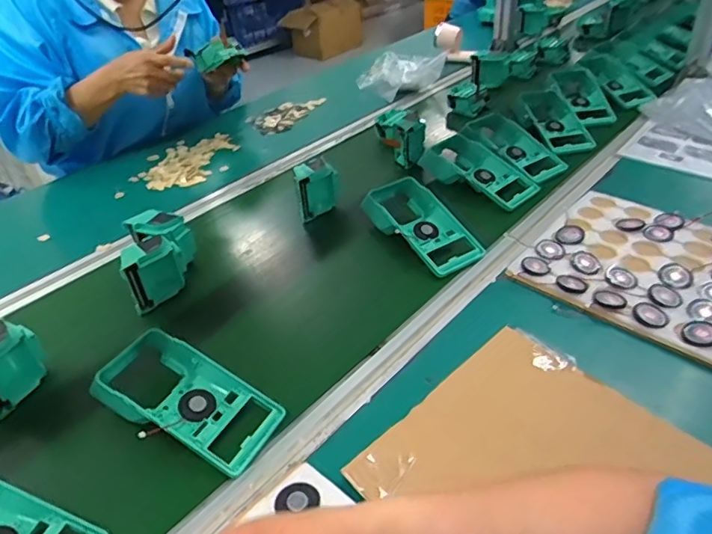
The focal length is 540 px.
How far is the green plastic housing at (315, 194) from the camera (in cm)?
82.6
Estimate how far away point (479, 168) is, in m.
0.826
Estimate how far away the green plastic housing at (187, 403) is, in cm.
52.5
